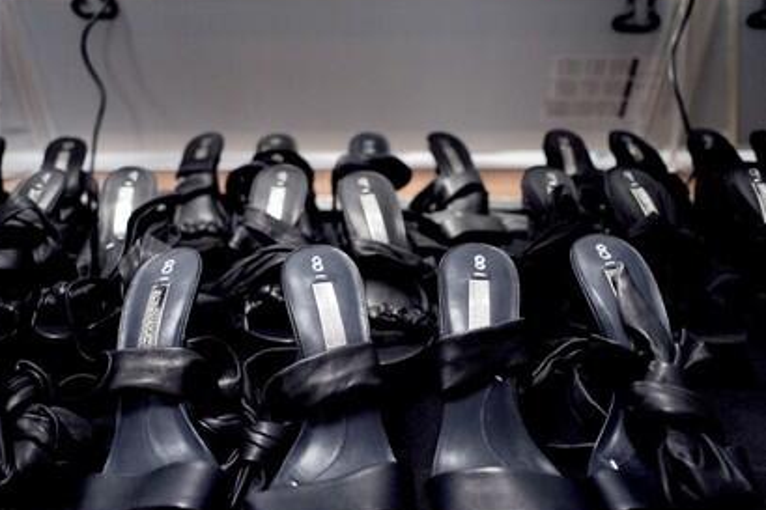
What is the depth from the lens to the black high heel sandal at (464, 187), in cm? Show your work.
Opposite edges: (433, 131), (485, 241)
Real span across the line of sight ≈ 17.8 cm
Span in the image = sqrt((485 - 433)^2 + (241 - 131)^2) = 122 px
Focal length ≈ 670 px
Distance from the camera = focal length * real span / span in the image = 670 * 17.8 / 122 = 97.8 cm
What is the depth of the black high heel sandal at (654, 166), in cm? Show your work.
Opposite edges: (608, 137), (689, 202)
Real span across the line of sight ≈ 15.6 cm
Span in the image = sqrt((689 - 608)^2 + (202 - 137)^2) = 104 px
Distance from the camera = focal length * real span / span in the image = 670 * 15.6 / 104 = 100.5 cm
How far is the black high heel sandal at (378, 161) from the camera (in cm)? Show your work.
Opposite edges: (332, 172), (412, 172)
Real span across the line of sight ≈ 12.2 cm
Span in the image = 412 - 332 = 80 px
Distance from the camera = focal length * real span / span in the image = 670 * 12.2 / 80 = 102.2 cm
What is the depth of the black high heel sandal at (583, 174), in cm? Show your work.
Opposite edges: (544, 136), (604, 210)
Real span across the line of sight ≈ 15.1 cm
Span in the image = sqrt((604 - 544)^2 + (210 - 136)^2) = 95 px
Distance from the camera = focal length * real span / span in the image = 670 * 15.1 / 95 = 106.5 cm
